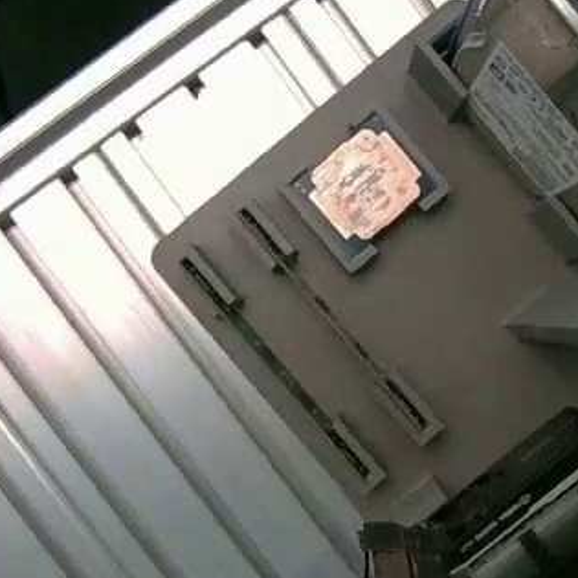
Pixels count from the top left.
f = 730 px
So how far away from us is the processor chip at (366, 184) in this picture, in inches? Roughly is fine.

The camera is 14 inches from the processor chip at (366, 184).

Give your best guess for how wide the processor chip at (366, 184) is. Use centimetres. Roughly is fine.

Around 5 centimetres across.

